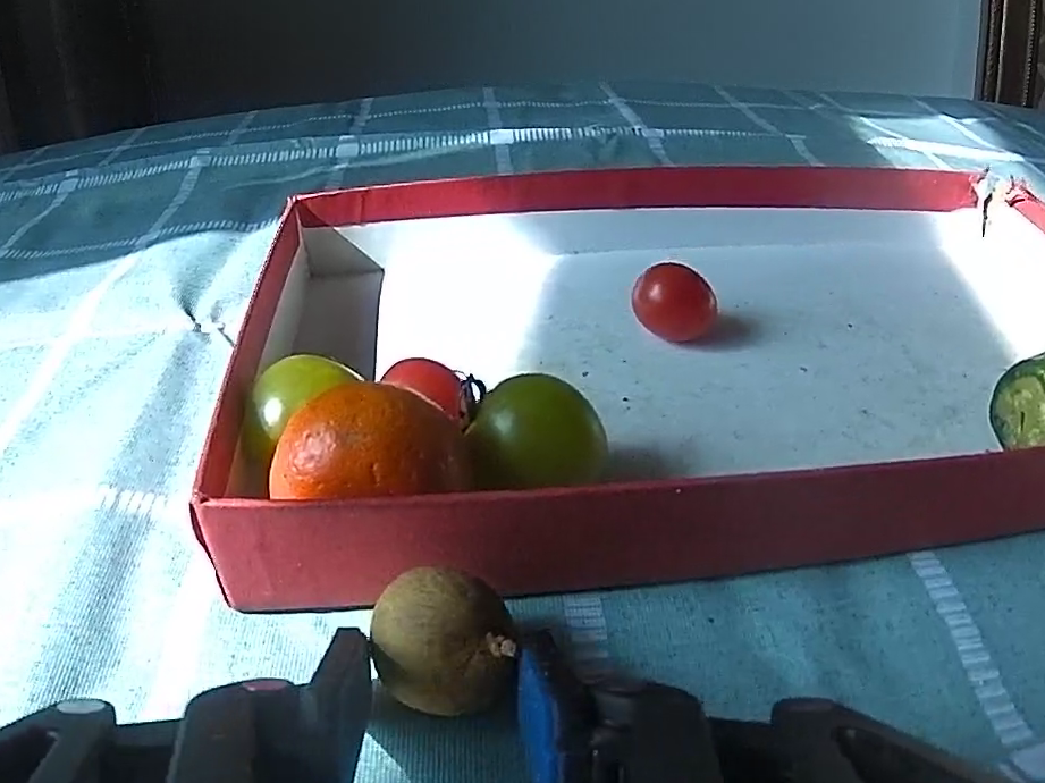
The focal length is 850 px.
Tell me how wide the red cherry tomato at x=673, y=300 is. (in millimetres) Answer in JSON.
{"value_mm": 29}
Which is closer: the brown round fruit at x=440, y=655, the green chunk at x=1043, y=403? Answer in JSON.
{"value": "brown round fruit"}
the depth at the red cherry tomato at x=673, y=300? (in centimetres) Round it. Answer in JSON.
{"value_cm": 26}
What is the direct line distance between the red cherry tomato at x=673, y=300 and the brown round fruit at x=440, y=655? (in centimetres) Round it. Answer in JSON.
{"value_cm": 16}
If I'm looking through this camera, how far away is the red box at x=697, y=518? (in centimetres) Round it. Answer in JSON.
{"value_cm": 17}
